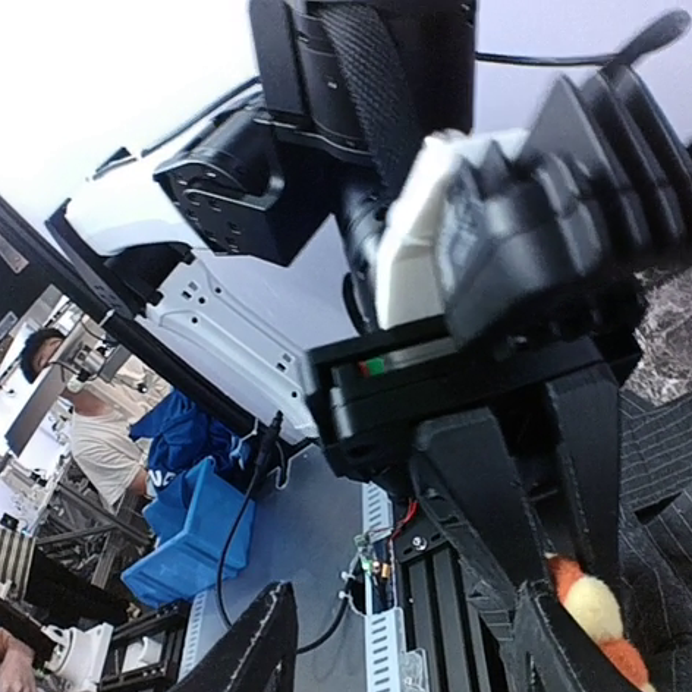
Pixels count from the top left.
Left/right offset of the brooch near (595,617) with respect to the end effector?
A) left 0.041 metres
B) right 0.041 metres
B) right 0.041 metres
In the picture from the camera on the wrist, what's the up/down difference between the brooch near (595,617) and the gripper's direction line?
down 0.006 metres
